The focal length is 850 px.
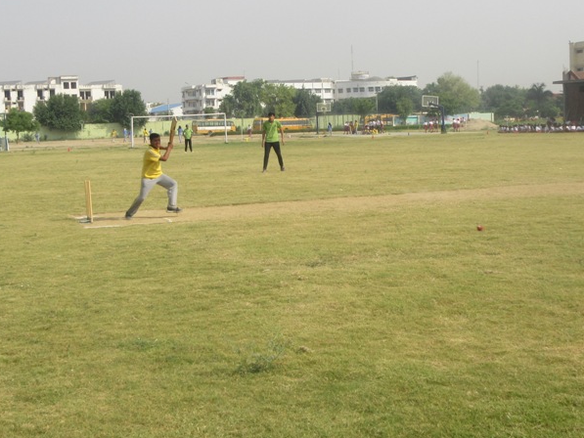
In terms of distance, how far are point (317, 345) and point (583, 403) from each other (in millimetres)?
2415

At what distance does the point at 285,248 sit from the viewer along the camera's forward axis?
12.6 m

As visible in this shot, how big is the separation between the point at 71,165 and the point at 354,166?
15590mm

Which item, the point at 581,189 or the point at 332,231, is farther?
the point at 581,189

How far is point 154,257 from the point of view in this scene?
12309 mm

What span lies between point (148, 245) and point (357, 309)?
5.67 meters

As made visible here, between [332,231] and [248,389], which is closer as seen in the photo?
[248,389]

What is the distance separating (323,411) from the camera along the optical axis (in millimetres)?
5723

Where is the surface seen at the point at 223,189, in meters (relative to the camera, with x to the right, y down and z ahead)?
(-1.91, -0.84, 23.63)

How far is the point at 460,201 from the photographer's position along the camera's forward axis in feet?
59.5

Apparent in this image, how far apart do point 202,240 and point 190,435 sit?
28.2 ft

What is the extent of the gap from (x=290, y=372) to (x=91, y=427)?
1.61m

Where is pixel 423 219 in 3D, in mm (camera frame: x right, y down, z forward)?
(2394, 8, 15371)

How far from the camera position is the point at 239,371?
6.67 meters

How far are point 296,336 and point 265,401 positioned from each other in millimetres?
1701

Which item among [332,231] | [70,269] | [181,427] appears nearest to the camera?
[181,427]

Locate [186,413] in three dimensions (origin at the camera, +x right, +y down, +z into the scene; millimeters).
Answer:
(-719, 1323, 5835)

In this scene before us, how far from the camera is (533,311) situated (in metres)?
8.20

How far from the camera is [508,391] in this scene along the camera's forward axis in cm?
594

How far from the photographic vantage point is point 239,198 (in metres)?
20.6

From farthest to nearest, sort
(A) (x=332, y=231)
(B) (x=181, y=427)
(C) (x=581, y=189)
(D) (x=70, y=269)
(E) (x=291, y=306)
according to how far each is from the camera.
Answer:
(C) (x=581, y=189)
(A) (x=332, y=231)
(D) (x=70, y=269)
(E) (x=291, y=306)
(B) (x=181, y=427)

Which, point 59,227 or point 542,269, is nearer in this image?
point 542,269

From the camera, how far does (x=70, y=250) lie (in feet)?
43.3
